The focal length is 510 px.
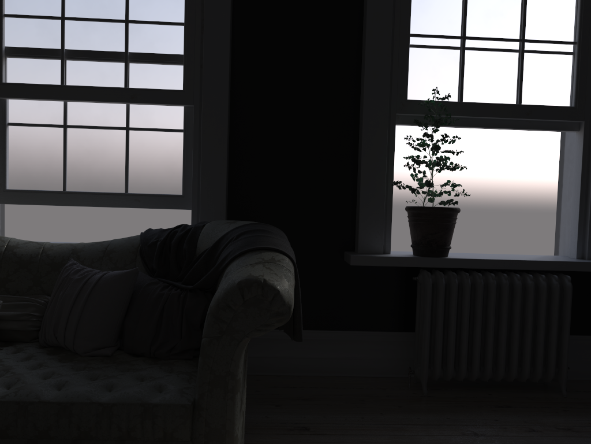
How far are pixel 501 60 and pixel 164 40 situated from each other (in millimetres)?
2365

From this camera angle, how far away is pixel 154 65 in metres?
3.52

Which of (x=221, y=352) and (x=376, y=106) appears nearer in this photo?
(x=221, y=352)

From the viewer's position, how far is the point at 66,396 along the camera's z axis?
208cm

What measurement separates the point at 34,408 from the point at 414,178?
8.91 ft

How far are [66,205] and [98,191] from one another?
0.78 feet

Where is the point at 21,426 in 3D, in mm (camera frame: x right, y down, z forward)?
(-1091, 773, 2034)

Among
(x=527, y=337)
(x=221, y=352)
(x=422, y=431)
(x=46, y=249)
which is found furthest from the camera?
(x=527, y=337)

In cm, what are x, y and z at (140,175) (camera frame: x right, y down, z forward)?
(-109, -40, 361)

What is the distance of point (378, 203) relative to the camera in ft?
11.8

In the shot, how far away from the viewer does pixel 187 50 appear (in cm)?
350

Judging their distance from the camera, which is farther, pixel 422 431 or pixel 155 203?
pixel 155 203

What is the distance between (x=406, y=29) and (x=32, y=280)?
291 centimetres

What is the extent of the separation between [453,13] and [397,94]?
0.70 metres

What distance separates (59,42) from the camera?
11.4ft

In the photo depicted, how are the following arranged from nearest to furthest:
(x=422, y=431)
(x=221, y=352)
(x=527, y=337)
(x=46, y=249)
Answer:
(x=221, y=352)
(x=422, y=431)
(x=46, y=249)
(x=527, y=337)

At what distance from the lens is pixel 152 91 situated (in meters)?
3.51

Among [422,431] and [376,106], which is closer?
[422,431]

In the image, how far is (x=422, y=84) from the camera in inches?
142

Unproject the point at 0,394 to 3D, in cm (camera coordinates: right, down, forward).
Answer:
(-120, 66, 208)

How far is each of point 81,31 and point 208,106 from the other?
3.27 ft

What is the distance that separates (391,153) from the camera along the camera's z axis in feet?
11.8

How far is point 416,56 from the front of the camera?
11.8 ft
